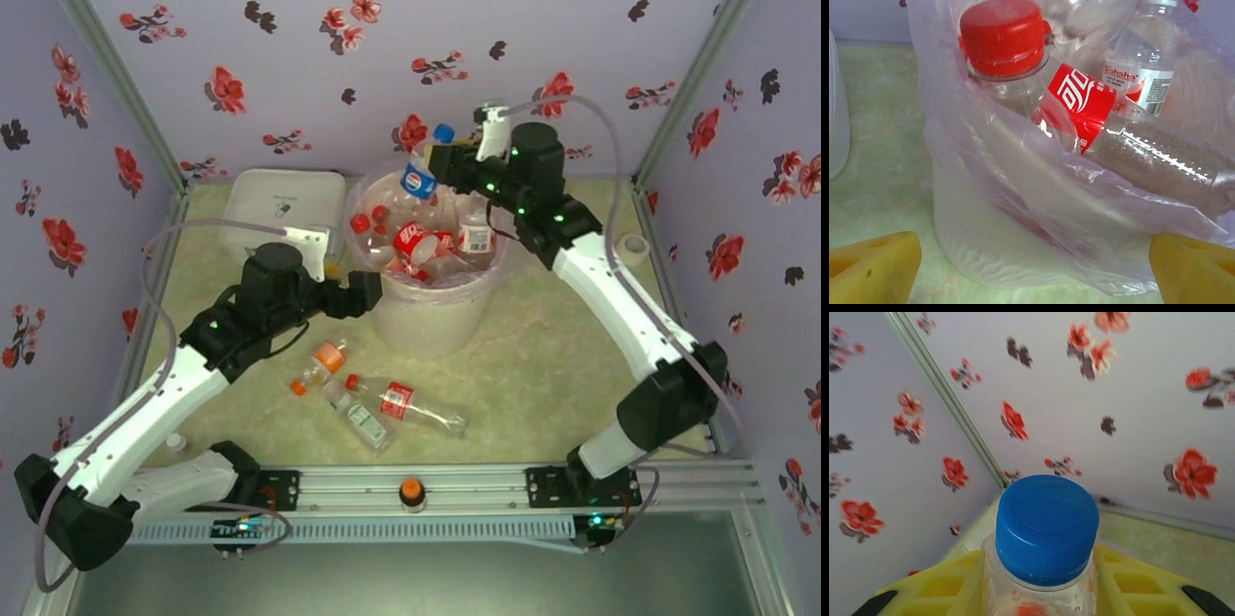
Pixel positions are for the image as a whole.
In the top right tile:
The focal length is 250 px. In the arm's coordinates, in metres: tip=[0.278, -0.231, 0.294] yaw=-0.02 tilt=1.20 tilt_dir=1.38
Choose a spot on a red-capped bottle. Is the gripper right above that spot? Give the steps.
Red-capped bottle: pixel (1003, 38)
Going straight down, the gripper lands at: (947, 303)
Offset right in the image ≈ -0.030 m (measured parallel to the ground, though from here the point appears right of the landing spot)
Offset up in the image ≈ 0.047 m
Image right, in the arm's axes = (cos(yaw), sin(yaw)) = (cos(-0.02), sin(-0.02)) = (1.000, -0.020)
Image up, in the arm's axes = (-sin(yaw), cos(yaw)) = (0.020, 1.000)
Move = offset right · image right + offset up · image up = -0.030 · (1.000, -0.020) + 0.047 · (0.020, 1.000) = (-0.029, 0.048) m
New position = tip + move = (0.278, -0.231) + (-0.029, 0.048) = (0.249, -0.183) m
Length of the move = √((-0.029)² + 0.048²) = 0.056 m
Lined up (within 0.02 m)? 0.056 ≥ 0.02, so no
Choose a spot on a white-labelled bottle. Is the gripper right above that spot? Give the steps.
White-labelled bottle: pixel (1140, 70)
Going straight down, the gripper lands at: (947, 303)
Offset right in the image ≈ 0.107 m
Offset up in the image ≈ 0.168 m
Image right, in the arm's axes = (cos(yaw), sin(yaw)) = (cos(-0.02), sin(-0.02)) = (1.000, -0.020)
Image up, in the arm's axes = (-sin(yaw), cos(yaw)) = (0.020, 1.000)
Move = offset right · image right + offset up · image up = 0.107 · (1.000, -0.020) + 0.168 · (0.020, 1.000) = (0.110, 0.166) m
New position = tip + move = (0.278, -0.231) + (0.110, 0.166) = (0.388, -0.065) m
Length of the move = √(0.110² + 0.166²) = 0.199 m
Lined up (within 0.02 m)? 0.199 ≥ 0.02, so no
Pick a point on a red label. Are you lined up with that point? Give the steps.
Red label: pixel (1086, 101)
Going straight down, the gripper lands at: (947, 303)
Offset right in the image ≈ 0.040 m
Offset up in the image ≈ 0.098 m
Image right, in the arm's axes = (cos(yaw), sin(yaw)) = (cos(-0.02), sin(-0.02)) = (1.000, -0.020)
Image up, in the arm's axes = (-sin(yaw), cos(yaw)) = (0.020, 1.000)
Move = offset right · image right + offset up · image up = 0.040 · (1.000, -0.020) + 0.098 · (0.020, 1.000) = (0.042, 0.097) m
New position = tip + move = (0.278, -0.231) + (0.042, 0.097) = (0.320, -0.134) m
Length of the move = √(0.042² + 0.097²) = 0.106 m
Lined up (within 0.02 m)? 0.106 ≥ 0.02, so no
